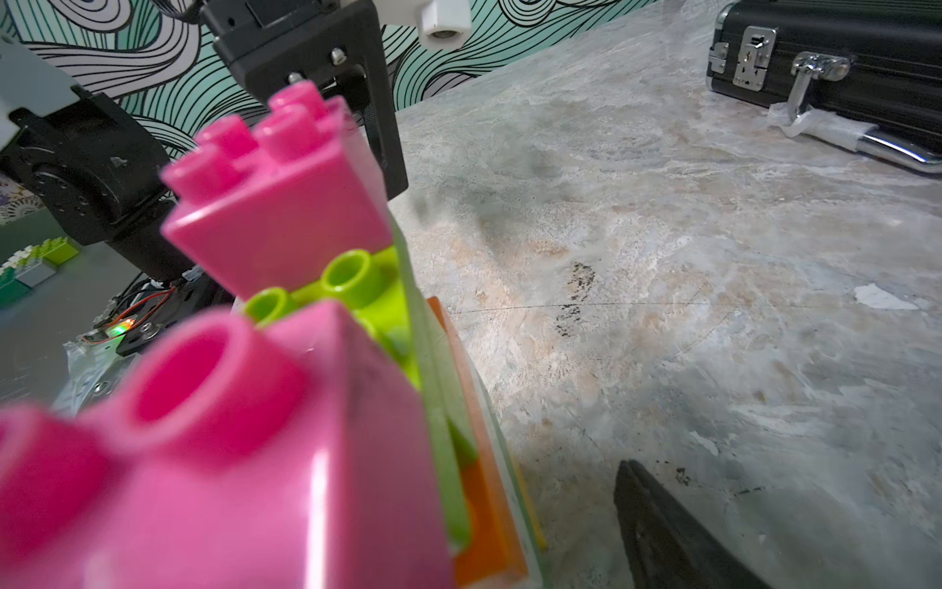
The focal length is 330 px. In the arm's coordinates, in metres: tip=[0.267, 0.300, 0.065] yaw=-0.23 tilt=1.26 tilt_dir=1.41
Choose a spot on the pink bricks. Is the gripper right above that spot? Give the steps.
Pink bricks: at (285, 215)
Going straight down, the gripper lands at: (514, 531)
Error right in the image ≈ -0.018 m
Error up in the image ≈ 0.018 m
Image right, in the arm's axes = (cos(yaw), sin(yaw)) = (cos(-0.23), sin(-0.23)) = (0.974, -0.228)
Image up, in the arm's axes = (-sin(yaw), cos(yaw)) = (0.228, 0.974)
Move = error right × image right + error up × image up = -0.018 × (0.974, -0.228) + 0.018 × (0.228, 0.974) = (-0.013, 0.022) m
Target = tip + move = (0.267, 0.300) + (-0.013, 0.022) = (0.254, 0.322) m
Distance to move = √((-0.013)² + 0.022²) = 0.026 m
Lined up (within 0.02 m)? 0.026 ≥ 0.02, so no
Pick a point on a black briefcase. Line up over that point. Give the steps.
Black briefcase: at (841, 66)
Going straight down, the gripper lands at: (514, 531)
Error right in the image ≈ 0.245 m
Error up in the image ≈ 0.223 m
Image right, in the arm's axes = (cos(yaw), sin(yaw)) = (cos(-0.23), sin(-0.23)) = (0.974, -0.228)
Image up, in the arm's axes = (-sin(yaw), cos(yaw)) = (0.228, 0.974)
Move = error right × image right + error up × image up = 0.245 × (0.974, -0.228) + 0.223 × (0.228, 0.974) = (0.289, 0.161) m
Target = tip + move = (0.267, 0.300) + (0.289, 0.161) = (0.556, 0.461) m
Distance to move = √(0.289² + 0.161²) = 0.331 m
Lined up before moving (within 0.02 m)? 0.331 ≥ 0.02, so no
